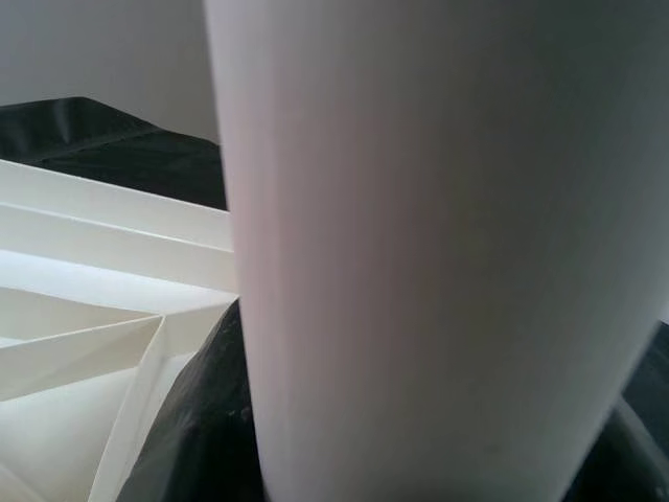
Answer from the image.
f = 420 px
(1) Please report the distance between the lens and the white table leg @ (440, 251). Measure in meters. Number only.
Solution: 0.048
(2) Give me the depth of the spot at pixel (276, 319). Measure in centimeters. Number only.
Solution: 5.9
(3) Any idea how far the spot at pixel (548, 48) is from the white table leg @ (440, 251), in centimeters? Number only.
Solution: 2.3
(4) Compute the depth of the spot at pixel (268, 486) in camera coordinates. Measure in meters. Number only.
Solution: 0.063
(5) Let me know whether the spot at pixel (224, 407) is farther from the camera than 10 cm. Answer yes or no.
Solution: no
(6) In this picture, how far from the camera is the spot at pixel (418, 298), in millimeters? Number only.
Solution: 50
